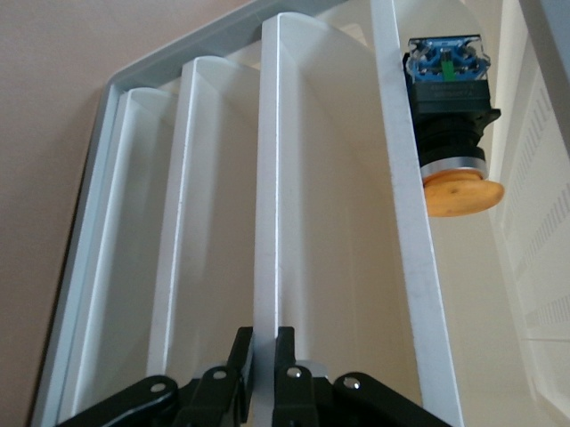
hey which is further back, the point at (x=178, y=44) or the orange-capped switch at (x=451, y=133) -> The point at (x=178, y=44).
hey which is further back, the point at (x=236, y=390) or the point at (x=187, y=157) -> The point at (x=187, y=157).
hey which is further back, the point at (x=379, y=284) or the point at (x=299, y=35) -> The point at (x=379, y=284).
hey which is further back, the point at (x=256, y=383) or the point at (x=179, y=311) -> The point at (x=179, y=311).
